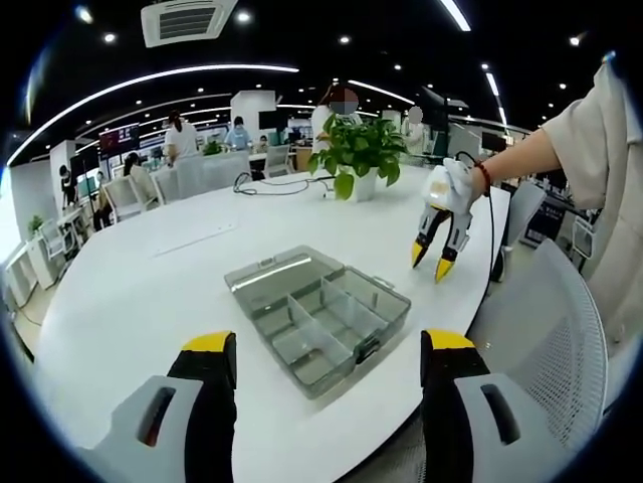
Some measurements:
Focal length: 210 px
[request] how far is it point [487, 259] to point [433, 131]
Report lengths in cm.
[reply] Close to 182.6 cm.
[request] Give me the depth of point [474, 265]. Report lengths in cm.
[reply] I'd say 37.9 cm.
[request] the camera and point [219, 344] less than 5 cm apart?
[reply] no
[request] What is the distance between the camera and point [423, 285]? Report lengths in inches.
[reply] It's 13.2 in away.
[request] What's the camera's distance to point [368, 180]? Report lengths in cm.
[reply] Around 72.7 cm.
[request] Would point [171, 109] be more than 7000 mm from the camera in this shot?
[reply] no
